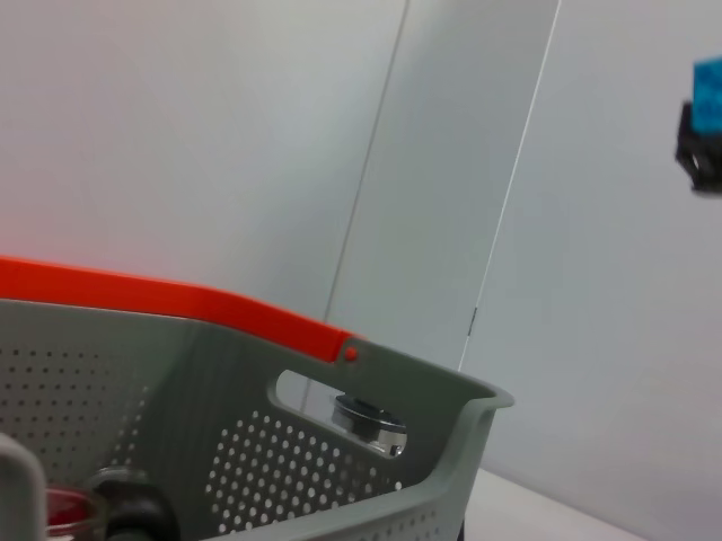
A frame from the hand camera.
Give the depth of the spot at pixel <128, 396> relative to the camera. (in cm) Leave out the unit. 46.1
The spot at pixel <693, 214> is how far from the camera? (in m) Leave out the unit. 0.847
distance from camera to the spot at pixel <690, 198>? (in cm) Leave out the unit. 85.0
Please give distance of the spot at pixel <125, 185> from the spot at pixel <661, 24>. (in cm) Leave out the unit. 74.7
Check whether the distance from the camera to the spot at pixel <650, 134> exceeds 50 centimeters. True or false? true
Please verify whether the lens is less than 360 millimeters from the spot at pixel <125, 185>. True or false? false
